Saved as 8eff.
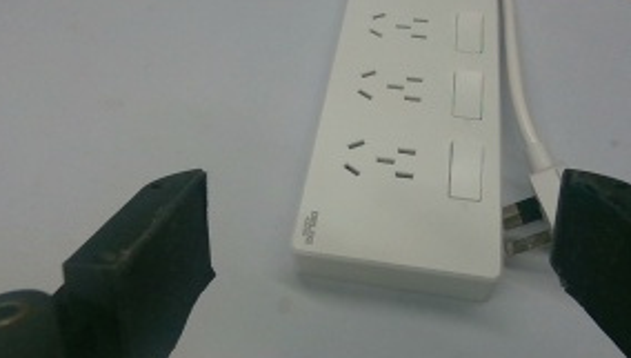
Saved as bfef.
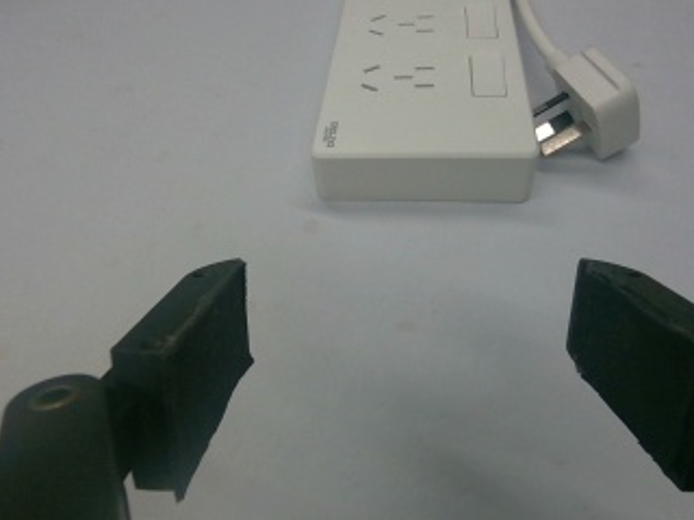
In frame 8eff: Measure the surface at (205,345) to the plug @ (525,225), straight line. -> 5.9 in
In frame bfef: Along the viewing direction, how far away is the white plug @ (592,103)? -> 6.8 in
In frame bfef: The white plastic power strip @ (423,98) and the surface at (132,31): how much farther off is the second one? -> 4.4 in
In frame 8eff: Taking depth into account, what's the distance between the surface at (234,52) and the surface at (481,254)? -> 7.4 in
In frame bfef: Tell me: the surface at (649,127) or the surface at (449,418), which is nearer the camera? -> the surface at (449,418)
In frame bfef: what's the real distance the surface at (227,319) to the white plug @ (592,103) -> 6.2 in
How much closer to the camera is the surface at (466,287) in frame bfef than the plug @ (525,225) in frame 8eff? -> 2.0 in
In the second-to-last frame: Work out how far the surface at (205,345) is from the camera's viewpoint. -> 8.0 in
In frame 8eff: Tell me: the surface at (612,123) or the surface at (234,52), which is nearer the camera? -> the surface at (612,123)
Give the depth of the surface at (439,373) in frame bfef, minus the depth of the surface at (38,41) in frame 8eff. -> -6.2 in
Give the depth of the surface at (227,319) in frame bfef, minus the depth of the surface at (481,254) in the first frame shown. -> -4.1 in
